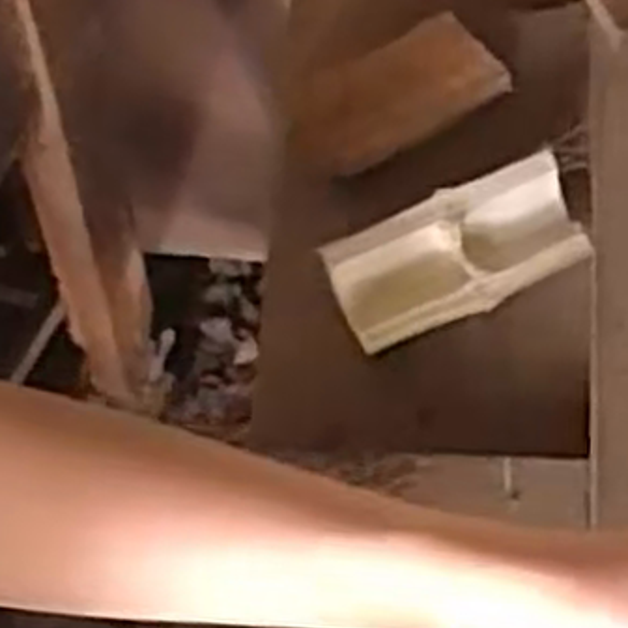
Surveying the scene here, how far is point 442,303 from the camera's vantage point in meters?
0.703

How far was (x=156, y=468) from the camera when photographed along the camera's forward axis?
1.283 feet

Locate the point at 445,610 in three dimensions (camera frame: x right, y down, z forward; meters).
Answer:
(0.039, 0.087, 0.402)

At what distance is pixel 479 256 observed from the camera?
2.376 ft

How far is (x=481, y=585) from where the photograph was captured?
39.5 centimetres

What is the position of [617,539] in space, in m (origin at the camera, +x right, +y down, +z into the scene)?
(0.088, 0.065, 0.398)

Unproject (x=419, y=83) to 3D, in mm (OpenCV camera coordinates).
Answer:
(60, -129, 789)

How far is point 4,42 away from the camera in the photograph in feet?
3.061

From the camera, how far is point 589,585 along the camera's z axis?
1.266 feet

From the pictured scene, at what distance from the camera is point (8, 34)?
0.936 m

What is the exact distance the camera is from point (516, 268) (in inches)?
27.89

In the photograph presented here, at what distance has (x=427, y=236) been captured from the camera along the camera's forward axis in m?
0.716
